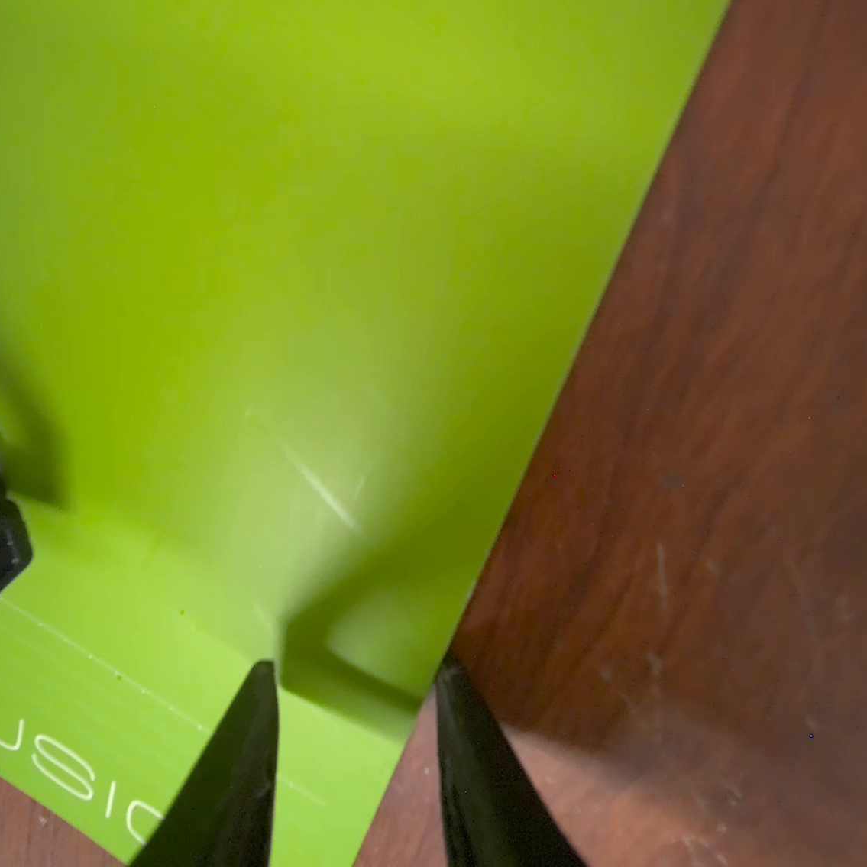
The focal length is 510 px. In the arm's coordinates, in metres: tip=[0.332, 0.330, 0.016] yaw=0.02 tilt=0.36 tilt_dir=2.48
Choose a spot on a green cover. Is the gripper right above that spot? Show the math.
Green cover: at (208, 227)
Spot straight below the gripper: (377, 685)
Offset right in the picture ≈ -0.029 m
Offset up in the picture ≈ 0.078 m
Picture right, in the arm's axes = (cos(yaw), sin(yaw)) = (cos(0.02), sin(0.02)) = (1.000, 0.020)
Picture up, in the arm's axes = (-sin(yaw), cos(yaw)) = (-0.020, 1.000)
Move = offset right * picture right + offset up * picture up = -0.029 * (1.000, 0.020) + 0.078 * (-0.020, 1.000) = (-0.031, 0.077) m
Target = tip + move = (0.332, 0.330) + (-0.031, 0.077) = (0.301, 0.407) m
Distance to move = sqrt((-0.031)^2 + 0.077^2) = 0.083 m
Lined up (within 0.02 m)? 0.083 >= 0.02, so no
